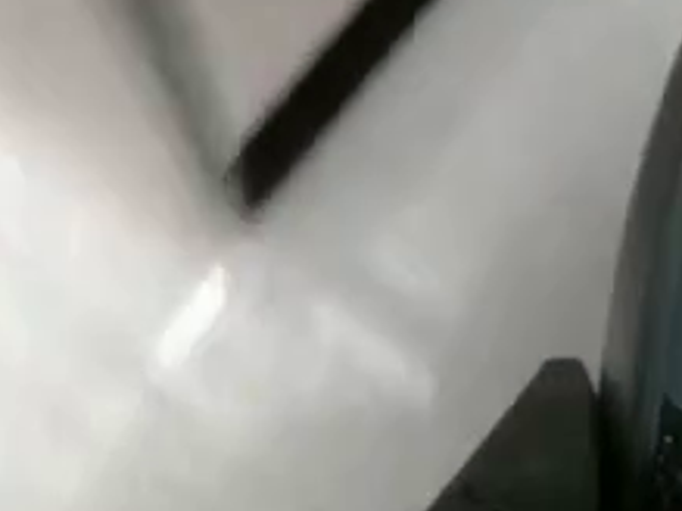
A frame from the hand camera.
What distance is the spot at pixel (x=409, y=356) from the camera at?
Answer: I'd say 0.180 m.
What distance is the spot at pixel (x=521, y=73) from the camera at?
Answer: I'd say 0.190 m.
What distance is the spot at pixel (x=278, y=487) from the camera at?
Answer: I'd say 0.176 m.
